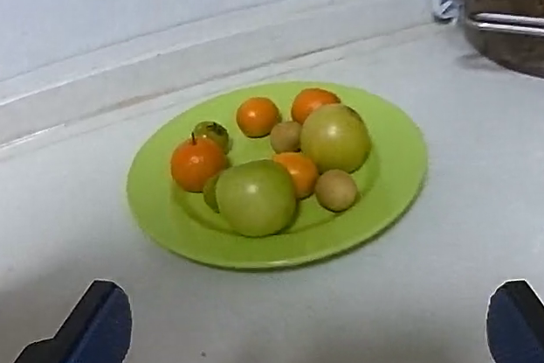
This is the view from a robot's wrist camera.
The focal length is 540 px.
Is the green apple at column 255, row 195 more than 2.4 inches wide, edge to edge?
[A] No
[B] Yes
[A]

How far does the green apple at column 255, row 195 sit from the green plate at column 177, row 219?
[A] 0.3 inches
[B] 1.3 inches
[C] 2.7 inches
[D] 0.6 inches
[C]

